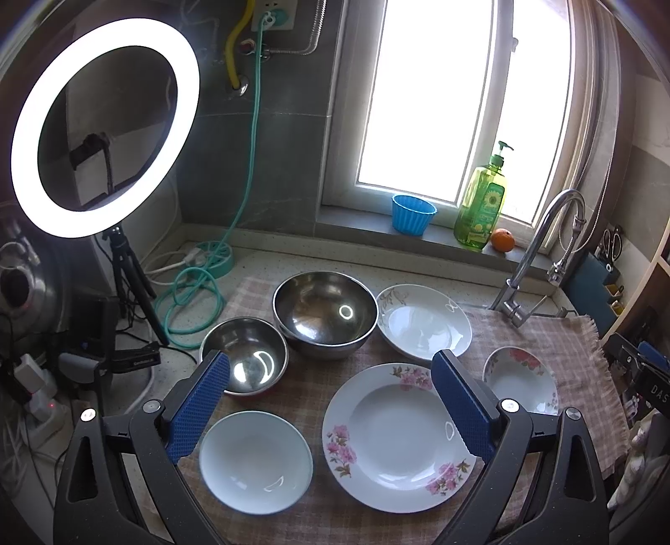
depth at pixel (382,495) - 19.9cm
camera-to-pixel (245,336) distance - 33.1cm
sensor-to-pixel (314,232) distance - 59.6cm
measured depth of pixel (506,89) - 41.6cm
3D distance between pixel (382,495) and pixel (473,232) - 59.0cm
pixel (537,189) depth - 61.9cm
